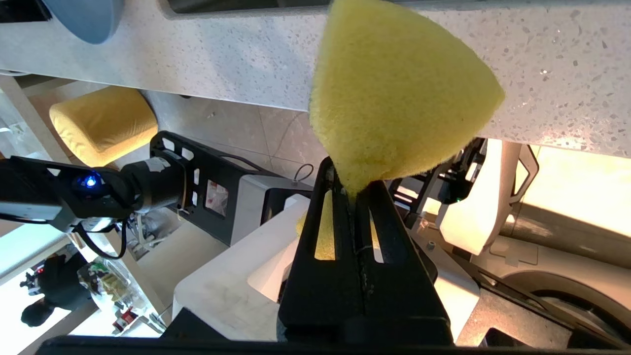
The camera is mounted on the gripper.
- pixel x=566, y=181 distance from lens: 103.4 cm.
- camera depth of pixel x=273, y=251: 34.4 cm.
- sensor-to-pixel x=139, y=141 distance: 207.7 cm.
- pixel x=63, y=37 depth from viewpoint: 53.0 cm.
